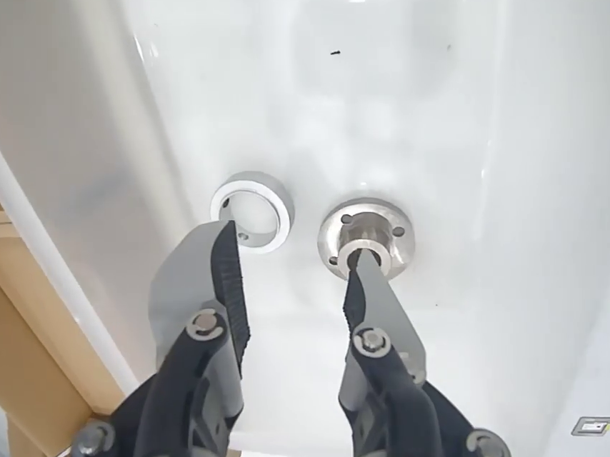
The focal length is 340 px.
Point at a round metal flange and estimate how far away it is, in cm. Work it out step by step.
Location: (376, 226)
Endpoints: (318, 238), (414, 238)
Span in the image = 414 - 318 = 96 px
True span ≈ 5.5 cm
Depth = focal length × true span / span in the image = 340 × 5.5 / 96 = 19.5 cm
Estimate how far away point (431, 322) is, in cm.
23.1
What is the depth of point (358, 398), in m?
0.084
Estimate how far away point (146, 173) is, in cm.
21.0
